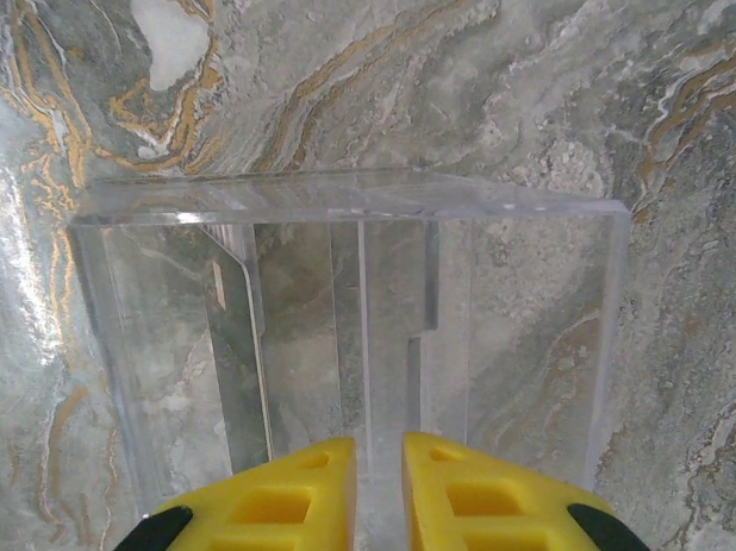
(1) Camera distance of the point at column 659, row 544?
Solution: Its depth is about 19.5 cm.
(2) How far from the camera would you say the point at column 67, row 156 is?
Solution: 12.4 cm or so.
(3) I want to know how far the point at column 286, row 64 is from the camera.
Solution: Around 12.3 cm.
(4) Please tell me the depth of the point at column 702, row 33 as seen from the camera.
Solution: Roughly 13.4 cm from the viewpoint.
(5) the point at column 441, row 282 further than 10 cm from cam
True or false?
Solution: True
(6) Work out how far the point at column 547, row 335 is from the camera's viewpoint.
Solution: Estimated at 15.7 cm.
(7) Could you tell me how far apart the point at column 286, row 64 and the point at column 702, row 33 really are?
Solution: I'd say 12.1 cm.
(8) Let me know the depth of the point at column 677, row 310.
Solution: 16.1 cm, roughly.
